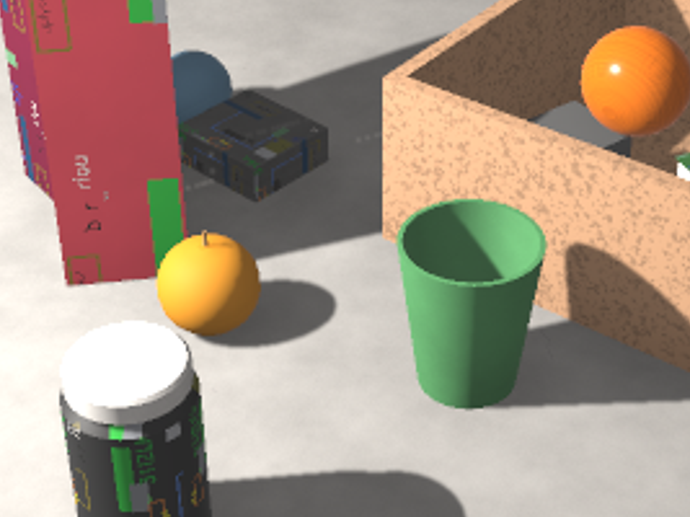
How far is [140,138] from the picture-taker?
3.039 ft

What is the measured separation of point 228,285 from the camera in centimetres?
90.8

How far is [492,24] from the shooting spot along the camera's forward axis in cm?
101.2

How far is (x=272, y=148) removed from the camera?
105.6 cm

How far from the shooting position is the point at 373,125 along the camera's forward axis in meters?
1.133

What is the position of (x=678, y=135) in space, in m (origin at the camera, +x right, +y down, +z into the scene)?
(0.238, -0.088, 1.109)

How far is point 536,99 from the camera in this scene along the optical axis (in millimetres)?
1101

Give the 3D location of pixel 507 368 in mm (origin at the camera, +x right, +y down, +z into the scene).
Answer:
(91, 61, 872)

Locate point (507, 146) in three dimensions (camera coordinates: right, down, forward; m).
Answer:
(0.095, -0.066, 0.910)

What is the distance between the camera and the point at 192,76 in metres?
1.095

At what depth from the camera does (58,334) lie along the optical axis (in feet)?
3.100

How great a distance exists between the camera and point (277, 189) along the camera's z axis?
1065 mm
